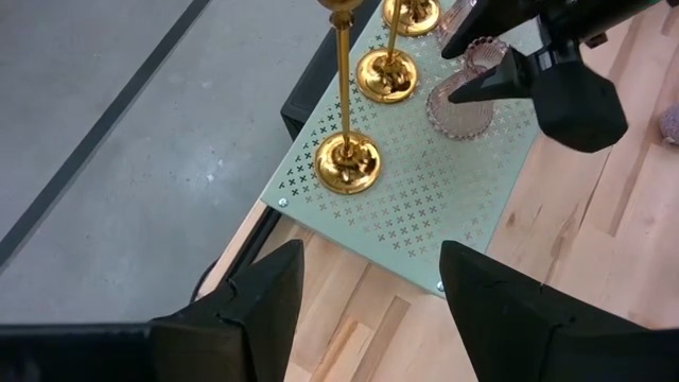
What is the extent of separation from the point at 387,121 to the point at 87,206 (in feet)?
4.82

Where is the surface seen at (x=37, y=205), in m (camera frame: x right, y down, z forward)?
(-1.231, 0.044, 1.373)

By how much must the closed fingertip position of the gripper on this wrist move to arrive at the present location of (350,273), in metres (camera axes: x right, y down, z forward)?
(0.001, 0.085, 0.346)

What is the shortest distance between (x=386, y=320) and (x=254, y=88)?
1.27 meters

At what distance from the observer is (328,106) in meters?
0.37

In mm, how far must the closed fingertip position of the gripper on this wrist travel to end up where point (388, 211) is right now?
230

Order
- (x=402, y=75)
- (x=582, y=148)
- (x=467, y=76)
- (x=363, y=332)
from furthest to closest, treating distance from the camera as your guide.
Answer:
(x=363, y=332) → (x=402, y=75) → (x=467, y=76) → (x=582, y=148)

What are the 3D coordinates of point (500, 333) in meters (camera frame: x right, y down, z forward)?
(0.034, 0.030, 0.074)

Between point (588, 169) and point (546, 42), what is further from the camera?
point (588, 169)

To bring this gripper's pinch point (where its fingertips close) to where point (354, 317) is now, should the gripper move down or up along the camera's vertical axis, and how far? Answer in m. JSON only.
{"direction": "down", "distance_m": 0.139}

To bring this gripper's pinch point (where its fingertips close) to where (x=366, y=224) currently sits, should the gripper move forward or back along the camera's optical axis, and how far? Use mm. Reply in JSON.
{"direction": "forward", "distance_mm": 225}

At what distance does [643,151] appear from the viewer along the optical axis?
1.573ft

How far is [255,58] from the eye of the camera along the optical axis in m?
1.50

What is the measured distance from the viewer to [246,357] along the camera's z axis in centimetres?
6.0

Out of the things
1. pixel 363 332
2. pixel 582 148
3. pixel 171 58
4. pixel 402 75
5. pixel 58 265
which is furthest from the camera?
pixel 171 58

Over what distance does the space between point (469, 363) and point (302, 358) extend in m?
0.21

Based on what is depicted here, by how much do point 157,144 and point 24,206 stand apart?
57.8cm

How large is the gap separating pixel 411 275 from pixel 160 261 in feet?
4.06

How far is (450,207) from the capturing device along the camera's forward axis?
33.5 centimetres

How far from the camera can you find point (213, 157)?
1385 millimetres

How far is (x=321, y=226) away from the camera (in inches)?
13.20

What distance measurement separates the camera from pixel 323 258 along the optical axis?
18.18 inches

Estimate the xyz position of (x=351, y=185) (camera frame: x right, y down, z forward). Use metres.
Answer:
(0.009, -0.009, 0.336)

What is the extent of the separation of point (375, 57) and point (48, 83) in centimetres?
181.2

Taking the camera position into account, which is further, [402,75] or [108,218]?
[108,218]

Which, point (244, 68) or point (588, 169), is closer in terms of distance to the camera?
point (588, 169)

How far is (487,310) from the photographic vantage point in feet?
0.26
